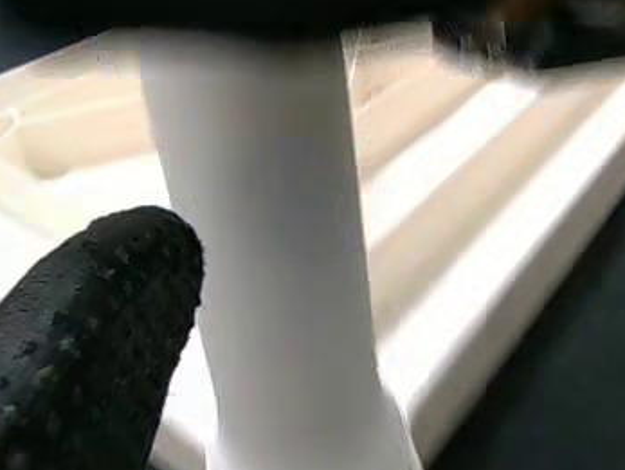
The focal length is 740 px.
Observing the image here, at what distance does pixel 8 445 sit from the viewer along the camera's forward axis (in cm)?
6.2

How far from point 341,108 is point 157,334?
5.1 cm

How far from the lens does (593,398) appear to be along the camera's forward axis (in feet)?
0.756

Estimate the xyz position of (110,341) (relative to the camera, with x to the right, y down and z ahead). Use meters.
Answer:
(-0.020, 0.010, 0.075)

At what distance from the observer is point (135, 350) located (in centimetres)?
8.0

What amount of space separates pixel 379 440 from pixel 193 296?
0.082 meters

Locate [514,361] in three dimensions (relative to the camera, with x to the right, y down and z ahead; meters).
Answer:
(0.068, 0.042, 0.246)

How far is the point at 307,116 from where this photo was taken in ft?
0.390

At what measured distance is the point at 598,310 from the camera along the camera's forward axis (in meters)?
0.258

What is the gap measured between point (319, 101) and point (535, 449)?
14.7cm

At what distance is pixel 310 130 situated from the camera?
0.119 m

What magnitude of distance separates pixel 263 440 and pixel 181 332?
0.062m

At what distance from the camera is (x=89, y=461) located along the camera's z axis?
0.232 ft

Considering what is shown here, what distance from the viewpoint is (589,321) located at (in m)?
0.255

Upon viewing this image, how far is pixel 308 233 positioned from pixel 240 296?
0.017 meters

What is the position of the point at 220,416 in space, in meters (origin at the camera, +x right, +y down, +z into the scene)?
(-0.018, 0.036, 0.151)

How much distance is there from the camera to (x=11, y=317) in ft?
0.238

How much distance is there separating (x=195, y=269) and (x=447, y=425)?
5.82 inches
